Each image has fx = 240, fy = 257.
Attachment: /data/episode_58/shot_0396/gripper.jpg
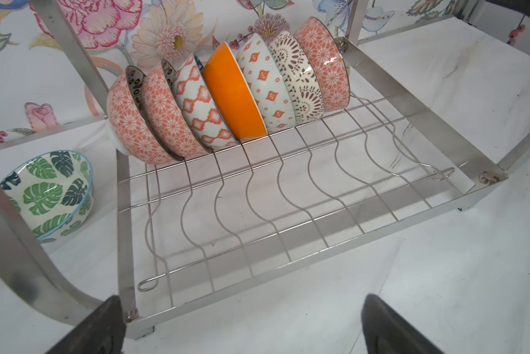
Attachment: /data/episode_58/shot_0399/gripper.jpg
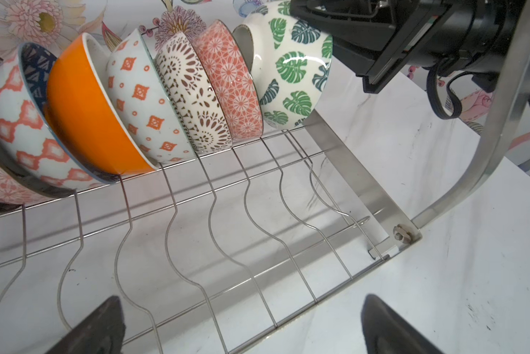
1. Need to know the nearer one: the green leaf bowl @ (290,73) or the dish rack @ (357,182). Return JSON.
{"answer": "green leaf bowl"}
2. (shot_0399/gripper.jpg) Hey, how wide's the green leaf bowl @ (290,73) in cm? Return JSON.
{"answer_cm": 6.7}
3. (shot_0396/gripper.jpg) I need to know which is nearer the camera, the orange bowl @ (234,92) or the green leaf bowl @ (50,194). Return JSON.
{"answer": "orange bowl"}
